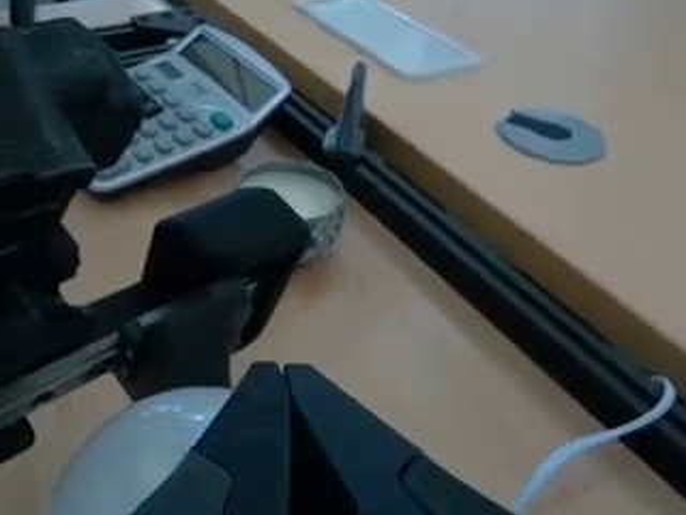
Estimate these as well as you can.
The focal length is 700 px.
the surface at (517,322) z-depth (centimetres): 36.5
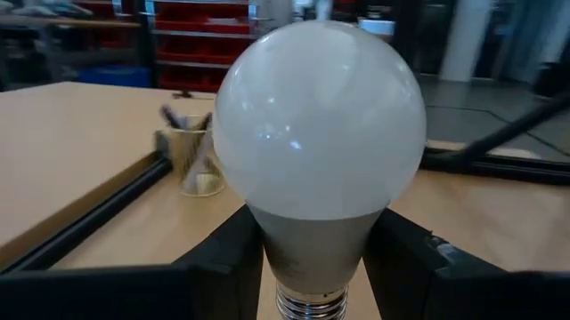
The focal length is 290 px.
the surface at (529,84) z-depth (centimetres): 478.9
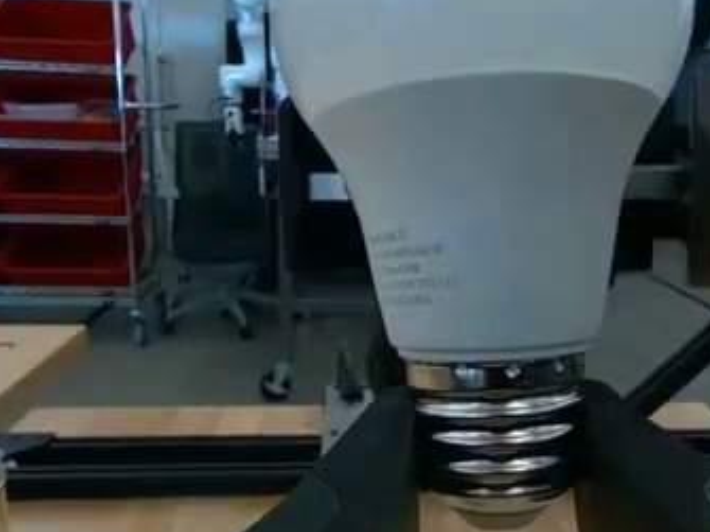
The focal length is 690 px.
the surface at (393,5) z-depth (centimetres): 8.1
